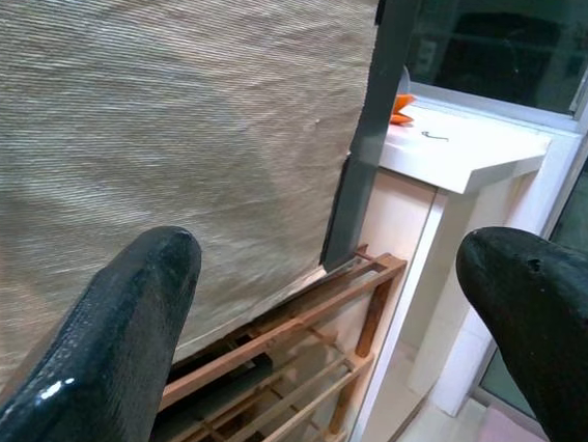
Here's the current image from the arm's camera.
i need the depth for the spot at pixel (393, 52)
I need it in centimeters. Reply in plain English. Answer: About 41.4 cm.
Identify the one closer to the camera: the spot at pixel (122, 24) or the spot at pixel (384, 198). Reply in plain English. Answer: Looks like the spot at pixel (122, 24).
I'm trying to tell which is farther from the camera, the spot at pixel (129, 34) or the spot at pixel (354, 20). Reply in plain English. Answer: I think the spot at pixel (354, 20).
what depth is the spot at pixel (219, 216) at
I need it in centimeters. Reply in plain English. Answer: Roughly 29.1 cm.
Work out how far the spot at pixel (494, 95) is from the camera's viewpoint. I need it in centimeters. Reply in plain English. Answer: Maybe 99.8 cm.
